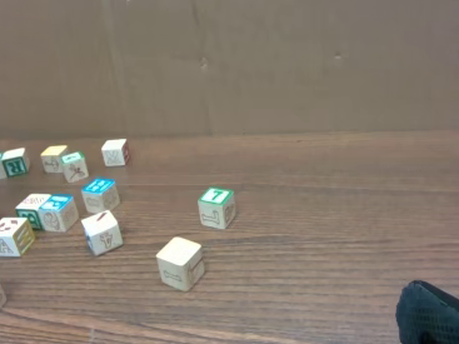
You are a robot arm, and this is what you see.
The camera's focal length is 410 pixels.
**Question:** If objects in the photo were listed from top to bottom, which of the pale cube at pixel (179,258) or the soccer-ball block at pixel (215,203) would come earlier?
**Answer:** the soccer-ball block

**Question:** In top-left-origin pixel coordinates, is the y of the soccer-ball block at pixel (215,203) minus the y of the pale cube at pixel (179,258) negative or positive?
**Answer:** negative

